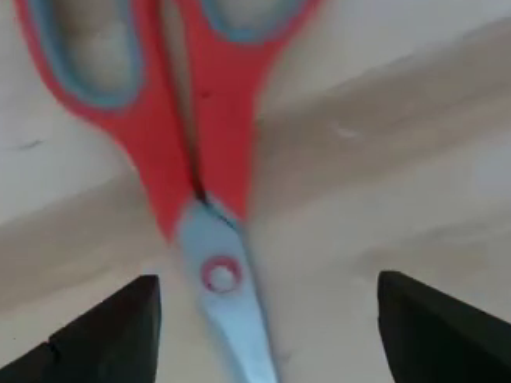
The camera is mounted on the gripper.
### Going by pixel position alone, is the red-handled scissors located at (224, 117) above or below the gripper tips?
The red-handled scissors located at (224, 117) appears above the gripper tips in the picture.

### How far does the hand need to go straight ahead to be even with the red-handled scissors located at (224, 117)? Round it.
2 centimetres.

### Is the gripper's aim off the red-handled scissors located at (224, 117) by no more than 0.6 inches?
No.

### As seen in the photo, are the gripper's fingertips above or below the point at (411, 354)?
The gripper's fingertips appear above the point at (411, 354) in the photo.

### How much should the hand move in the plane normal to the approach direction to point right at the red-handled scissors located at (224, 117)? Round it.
Left: 1 centimetre and up: 3 centimetres.

